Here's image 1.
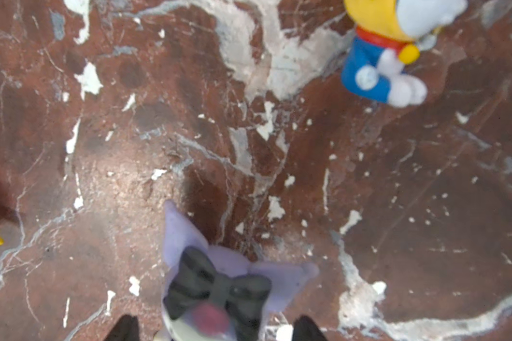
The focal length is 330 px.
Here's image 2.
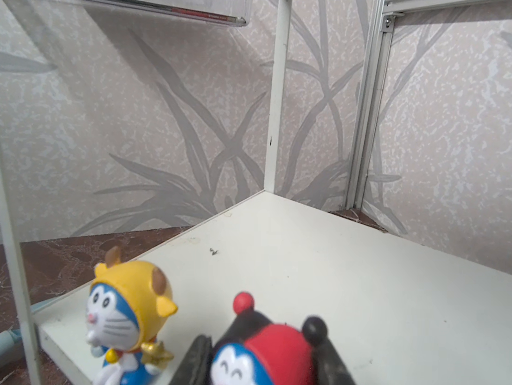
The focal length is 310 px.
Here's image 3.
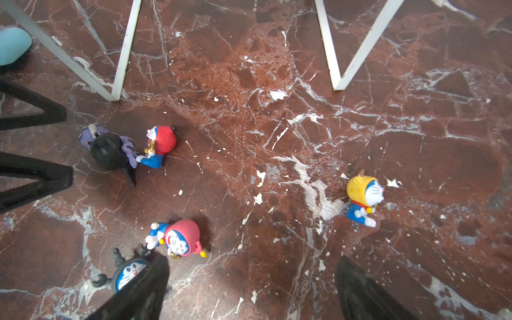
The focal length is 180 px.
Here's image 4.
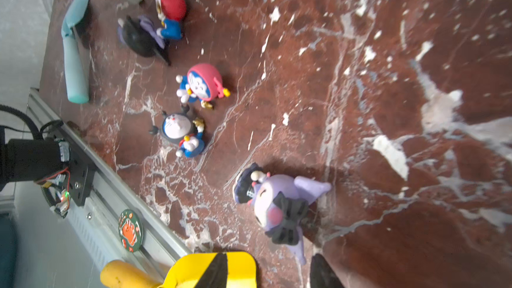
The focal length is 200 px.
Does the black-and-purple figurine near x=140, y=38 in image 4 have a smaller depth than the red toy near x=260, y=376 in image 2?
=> Nope
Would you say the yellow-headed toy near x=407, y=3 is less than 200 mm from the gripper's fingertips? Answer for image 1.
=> Yep
